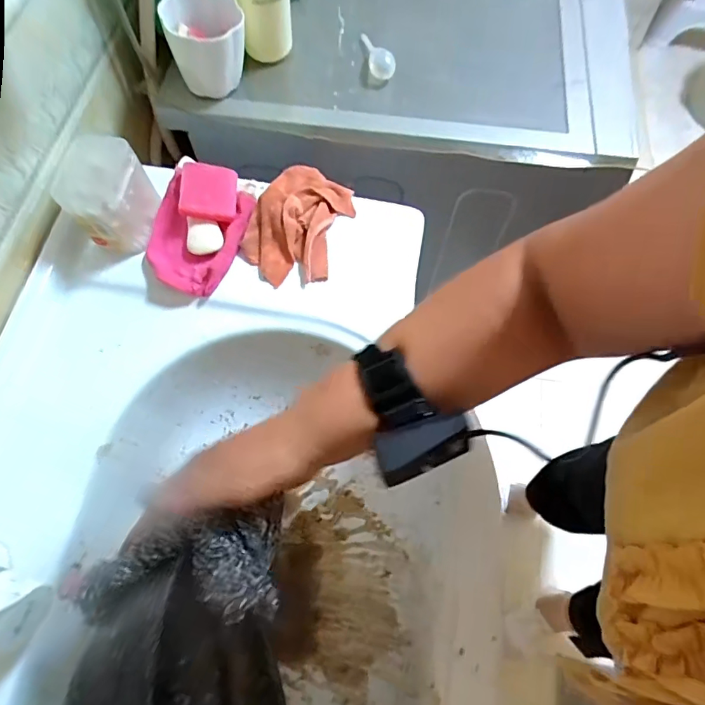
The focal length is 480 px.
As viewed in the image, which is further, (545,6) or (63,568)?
(545,6)

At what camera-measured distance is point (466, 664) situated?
0.388 m

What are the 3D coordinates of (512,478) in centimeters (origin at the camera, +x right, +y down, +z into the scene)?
(37.5, 29.6, 112.5)

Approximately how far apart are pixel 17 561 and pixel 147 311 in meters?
0.253

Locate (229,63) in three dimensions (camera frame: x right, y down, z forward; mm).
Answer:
(-145, -341, 566)

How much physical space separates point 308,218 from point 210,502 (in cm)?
32.5

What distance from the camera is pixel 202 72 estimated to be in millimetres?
573

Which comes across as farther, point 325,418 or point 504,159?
point 504,159

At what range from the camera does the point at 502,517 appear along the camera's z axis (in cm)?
113.8

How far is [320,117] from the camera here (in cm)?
58.8

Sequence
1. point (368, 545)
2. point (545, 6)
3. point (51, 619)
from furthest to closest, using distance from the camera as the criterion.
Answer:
point (545, 6)
point (368, 545)
point (51, 619)

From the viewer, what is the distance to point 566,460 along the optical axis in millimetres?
895

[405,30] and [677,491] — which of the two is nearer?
[677,491]

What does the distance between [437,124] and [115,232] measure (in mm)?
388

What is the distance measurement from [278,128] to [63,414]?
0.407 metres

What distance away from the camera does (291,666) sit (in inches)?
19.23

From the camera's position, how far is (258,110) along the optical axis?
599mm

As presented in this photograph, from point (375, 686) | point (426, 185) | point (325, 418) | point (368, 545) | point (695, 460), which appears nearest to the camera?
point (695, 460)

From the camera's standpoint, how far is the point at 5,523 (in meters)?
0.425

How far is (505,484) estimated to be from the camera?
1.131 meters

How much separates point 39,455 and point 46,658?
0.564 feet

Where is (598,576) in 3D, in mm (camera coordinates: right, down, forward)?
(502, 457, 979)

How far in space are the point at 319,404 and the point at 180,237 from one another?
0.969ft
